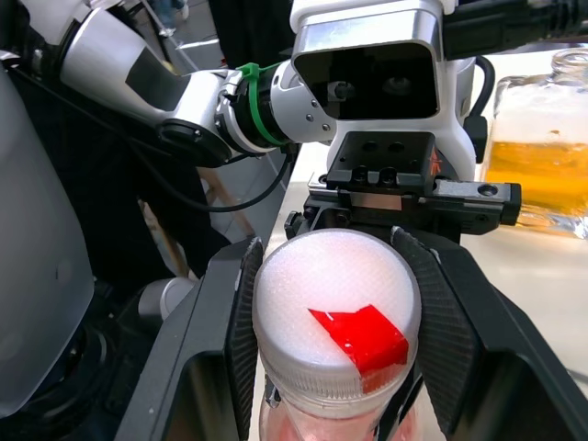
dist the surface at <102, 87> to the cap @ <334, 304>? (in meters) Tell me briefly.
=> The actual distance between the surface at <102, 87> and the cap @ <334, 304> is close to 0.257 m.
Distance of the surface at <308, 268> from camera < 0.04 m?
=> no
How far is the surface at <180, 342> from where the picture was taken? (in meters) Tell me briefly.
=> From the lens, the surface at <180, 342> is about 0.061 m away.
